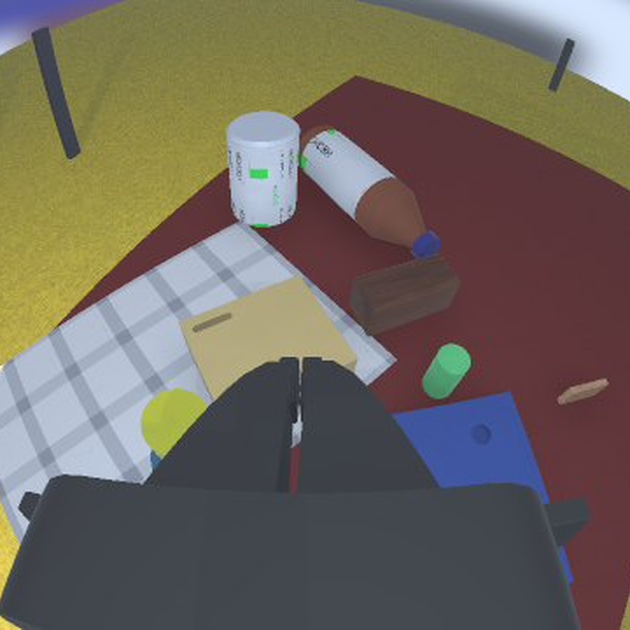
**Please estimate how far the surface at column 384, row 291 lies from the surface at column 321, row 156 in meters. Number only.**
0.19

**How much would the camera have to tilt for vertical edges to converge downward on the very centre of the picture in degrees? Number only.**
36

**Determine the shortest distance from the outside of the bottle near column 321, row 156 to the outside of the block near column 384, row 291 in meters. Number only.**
0.01

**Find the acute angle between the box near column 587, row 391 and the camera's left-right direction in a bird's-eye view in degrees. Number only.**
9

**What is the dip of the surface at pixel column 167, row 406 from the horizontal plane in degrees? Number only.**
0

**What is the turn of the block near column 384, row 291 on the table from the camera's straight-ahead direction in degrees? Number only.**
61

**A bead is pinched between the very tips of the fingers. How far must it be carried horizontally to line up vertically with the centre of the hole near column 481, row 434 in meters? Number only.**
0.16

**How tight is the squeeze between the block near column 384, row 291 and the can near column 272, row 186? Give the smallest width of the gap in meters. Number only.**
0.13

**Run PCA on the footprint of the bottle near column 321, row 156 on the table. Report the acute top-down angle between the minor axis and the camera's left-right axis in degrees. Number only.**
38

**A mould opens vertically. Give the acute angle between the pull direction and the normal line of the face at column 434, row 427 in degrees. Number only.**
0

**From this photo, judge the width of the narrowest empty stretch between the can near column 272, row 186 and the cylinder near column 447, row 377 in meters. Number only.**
0.23

